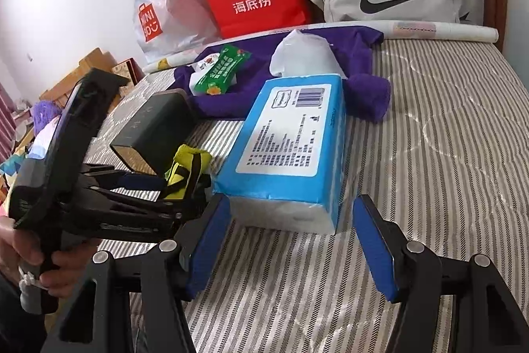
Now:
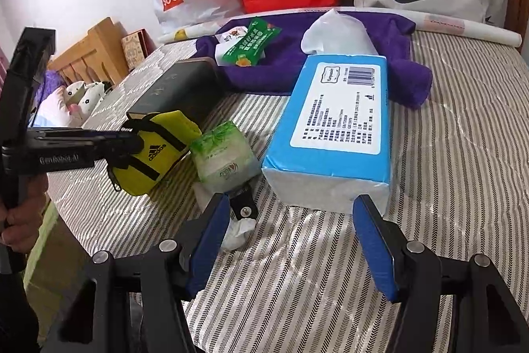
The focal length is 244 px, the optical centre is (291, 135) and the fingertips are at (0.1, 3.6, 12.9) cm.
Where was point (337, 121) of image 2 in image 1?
[279, 146]
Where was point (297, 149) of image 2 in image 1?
[241, 175]
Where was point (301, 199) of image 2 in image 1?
[253, 220]
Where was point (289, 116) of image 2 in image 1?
[239, 143]
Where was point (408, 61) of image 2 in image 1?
[367, 75]
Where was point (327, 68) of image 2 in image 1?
[279, 92]
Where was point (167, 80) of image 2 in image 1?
[144, 113]
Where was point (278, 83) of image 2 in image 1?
[243, 109]
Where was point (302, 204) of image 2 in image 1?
[258, 224]
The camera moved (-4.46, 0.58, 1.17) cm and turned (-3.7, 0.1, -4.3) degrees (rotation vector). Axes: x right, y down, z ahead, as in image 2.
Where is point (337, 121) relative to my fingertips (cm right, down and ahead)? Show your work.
Match in image 1: (279, 146)
Lens distortion: small
Without the rotation = (279, 146) rotated by (3.7, -0.1, 4.3) degrees = (278, 129)
Parallax in x = 278 - 337 = -59 px
Pixels from centre = 278 - 291 = -13 px
Depth = (focal length · move right - pixels from centre · move ahead) / parallax = (244 · (-4.46) - (-13) · 1.17) / (-59) = (-1088.24 - (-15.21)) / (-59) = -1073.03 / (-59) = 18.2 cm
Right of the camera = (x - centre x) · depth / focal length = (337 - 291) · 18.2 / 244 = 3.4 cm
Down from the camera = (y - centre y) · depth / focal length = (121 - 135) · 18.2 / 244 = -1.0 cm
From the fingertips = (right, down, depth) - fingertips = (3.4, -1.0, 18.2) - (0.1, 3.6, 12.9) = (3.3, -4.6, 5.3) cm
Between the fingers? no
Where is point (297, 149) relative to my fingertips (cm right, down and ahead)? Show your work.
Match in image 1: (241, 175)
Lens distortion: small
Without the rotation = (241, 175) rotated by (3.7, -0.1, 4.3) degrees = (239, 155)
Parallax in x = 239 - 297 = -58 px
Pixels from centre = 239 - 291 = -52 px
Depth = (focal length · move right - pixels from centre · move ahead) / parallax = (244 · (-4.46) - (-52) · 1.17) / (-58) = (-1088.24 - (-60.84)) / (-58) = -1027.4 / (-58) = 17.7 cm
Right of the camera = (x - centre x) · depth / focal length = (297 - 291) · 17.7 / 244 = 0.4 cm
Down from the camera = (y - centre y) · depth / focal length = (149 - 135) · 17.7 / 244 = 1.0 cm
From the fingertips = (right, down, depth) - fingertips = (0.4, 1.0, 17.7) - (0.1, 3.6, 12.9) = (0.3, -2.6, 4.8) cm
Between the fingers? no
